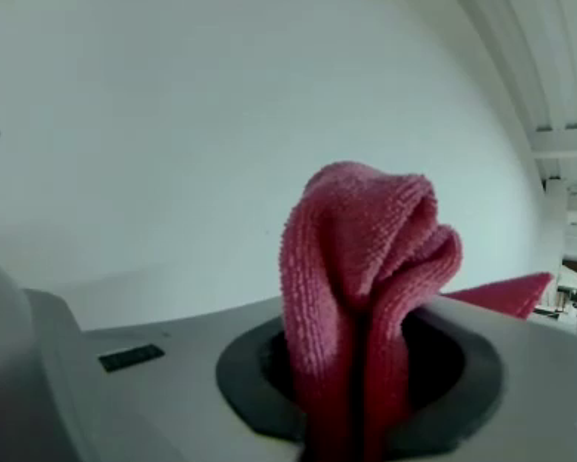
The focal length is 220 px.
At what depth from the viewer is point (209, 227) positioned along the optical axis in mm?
337

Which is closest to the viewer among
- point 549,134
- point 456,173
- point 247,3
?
point 247,3

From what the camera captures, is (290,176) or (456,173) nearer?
(290,176)

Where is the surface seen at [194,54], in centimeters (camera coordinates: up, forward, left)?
(24.2, 27.0, 15.7)

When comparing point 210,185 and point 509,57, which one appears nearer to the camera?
point 210,185

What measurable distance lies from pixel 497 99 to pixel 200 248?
1270mm

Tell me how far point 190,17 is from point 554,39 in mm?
1465

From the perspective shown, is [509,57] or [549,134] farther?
[549,134]

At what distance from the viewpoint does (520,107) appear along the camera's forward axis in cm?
79.3

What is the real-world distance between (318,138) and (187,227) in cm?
25.0

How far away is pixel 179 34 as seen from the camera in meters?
0.255

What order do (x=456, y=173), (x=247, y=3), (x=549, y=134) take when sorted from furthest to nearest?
(x=549, y=134) > (x=456, y=173) > (x=247, y=3)

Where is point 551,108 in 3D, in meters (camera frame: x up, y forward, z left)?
(0.707, 0.629, -1.638)

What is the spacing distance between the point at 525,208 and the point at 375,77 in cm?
156.9

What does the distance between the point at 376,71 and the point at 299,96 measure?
8.06 inches

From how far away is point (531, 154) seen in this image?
36.84 inches

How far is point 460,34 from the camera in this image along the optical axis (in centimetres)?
44.3

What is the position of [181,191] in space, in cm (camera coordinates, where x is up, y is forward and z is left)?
(4.8, 31.4, 15.0)

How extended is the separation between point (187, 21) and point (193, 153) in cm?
20.2

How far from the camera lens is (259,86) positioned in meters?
0.313

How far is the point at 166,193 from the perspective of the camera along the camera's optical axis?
30.7 cm

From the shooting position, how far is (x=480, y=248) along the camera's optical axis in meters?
0.703

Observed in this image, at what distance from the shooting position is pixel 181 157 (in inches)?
11.95
